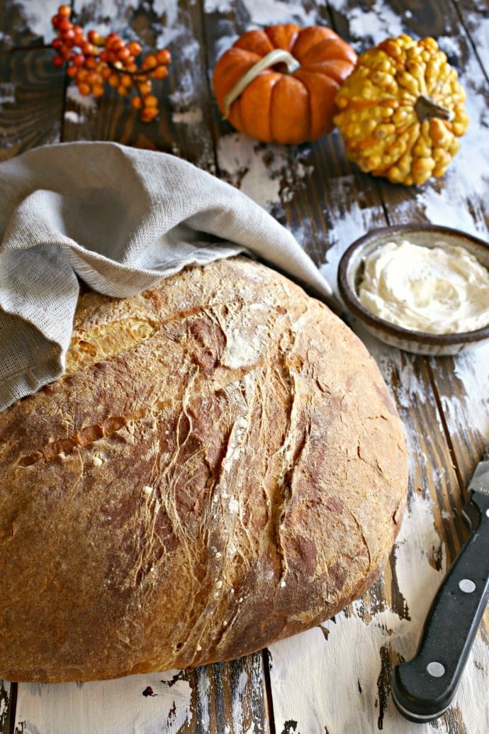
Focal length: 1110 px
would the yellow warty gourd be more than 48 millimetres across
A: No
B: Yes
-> B
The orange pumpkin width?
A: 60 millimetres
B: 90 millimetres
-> B
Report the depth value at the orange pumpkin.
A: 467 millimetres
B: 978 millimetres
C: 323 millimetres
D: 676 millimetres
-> D
